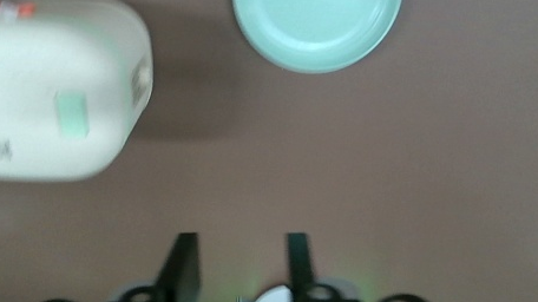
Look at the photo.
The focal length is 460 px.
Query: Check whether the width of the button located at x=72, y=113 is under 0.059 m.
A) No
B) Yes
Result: B
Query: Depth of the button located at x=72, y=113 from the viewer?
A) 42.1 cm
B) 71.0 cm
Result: A
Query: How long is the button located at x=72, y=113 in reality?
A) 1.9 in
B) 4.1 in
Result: A
